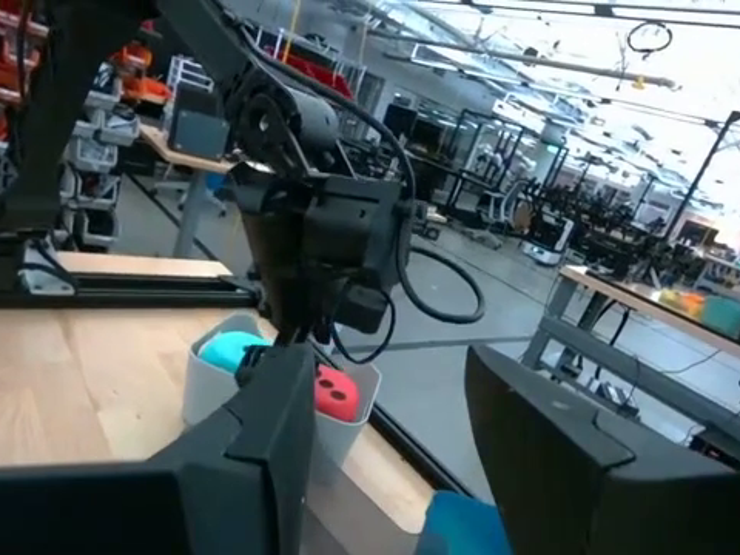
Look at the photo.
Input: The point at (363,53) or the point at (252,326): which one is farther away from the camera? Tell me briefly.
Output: The point at (363,53), I'd say.
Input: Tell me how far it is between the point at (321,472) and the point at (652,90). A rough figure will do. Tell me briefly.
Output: They're about 524cm apart.
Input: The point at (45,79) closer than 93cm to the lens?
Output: yep
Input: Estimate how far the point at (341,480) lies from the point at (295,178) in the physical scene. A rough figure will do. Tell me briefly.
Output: roughly 32cm
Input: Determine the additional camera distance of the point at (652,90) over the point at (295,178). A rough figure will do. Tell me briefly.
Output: The point at (652,90) is farther by 427cm.
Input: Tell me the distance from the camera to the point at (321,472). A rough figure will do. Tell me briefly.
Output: Maybe 49cm.
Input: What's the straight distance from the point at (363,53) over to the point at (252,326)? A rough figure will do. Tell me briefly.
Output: They're about 559cm apart.
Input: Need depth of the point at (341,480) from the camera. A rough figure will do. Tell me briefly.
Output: 51cm.
